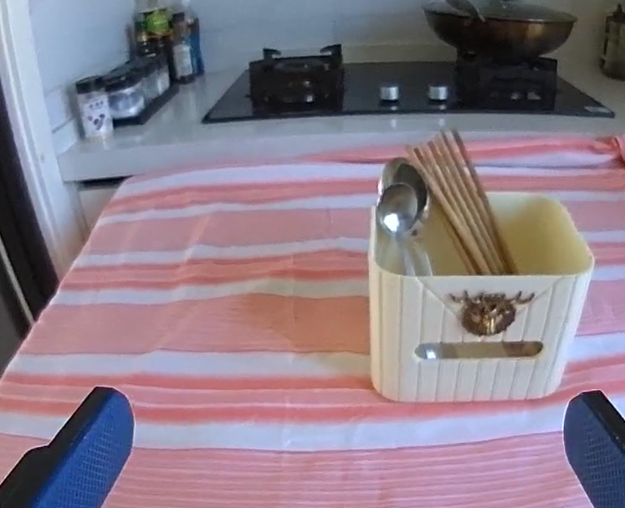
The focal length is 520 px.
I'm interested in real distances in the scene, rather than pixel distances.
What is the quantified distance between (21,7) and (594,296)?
2.975 feet

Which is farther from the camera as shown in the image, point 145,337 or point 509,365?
point 145,337

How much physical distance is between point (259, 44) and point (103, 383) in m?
1.070

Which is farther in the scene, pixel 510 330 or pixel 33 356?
pixel 33 356

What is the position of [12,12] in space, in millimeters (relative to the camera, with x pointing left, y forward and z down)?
(479, 649, -373)

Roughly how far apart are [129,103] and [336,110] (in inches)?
15.56

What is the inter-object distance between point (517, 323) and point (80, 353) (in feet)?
1.327

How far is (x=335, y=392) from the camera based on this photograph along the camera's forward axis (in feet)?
1.378

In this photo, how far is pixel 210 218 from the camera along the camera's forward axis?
0.688 meters

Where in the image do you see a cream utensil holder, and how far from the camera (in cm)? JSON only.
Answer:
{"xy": [480, 313], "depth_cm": 34.1}

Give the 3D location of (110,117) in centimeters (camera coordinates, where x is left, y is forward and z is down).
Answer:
(37.5, 87.9, -24.8)

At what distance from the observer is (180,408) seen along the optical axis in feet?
1.354

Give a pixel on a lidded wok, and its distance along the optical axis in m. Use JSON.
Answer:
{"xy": [497, 24], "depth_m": 0.832}

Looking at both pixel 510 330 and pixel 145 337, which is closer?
pixel 510 330

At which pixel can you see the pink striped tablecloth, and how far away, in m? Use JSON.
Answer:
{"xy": [350, 497], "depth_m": 0.332}

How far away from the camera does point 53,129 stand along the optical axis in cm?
81.1

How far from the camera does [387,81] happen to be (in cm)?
104.0

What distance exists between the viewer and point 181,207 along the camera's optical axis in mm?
733

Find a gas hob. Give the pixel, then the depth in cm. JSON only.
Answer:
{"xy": [401, 91], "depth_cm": 96.2}

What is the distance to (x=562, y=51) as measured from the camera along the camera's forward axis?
1.214 m

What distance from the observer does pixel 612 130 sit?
2.494 feet
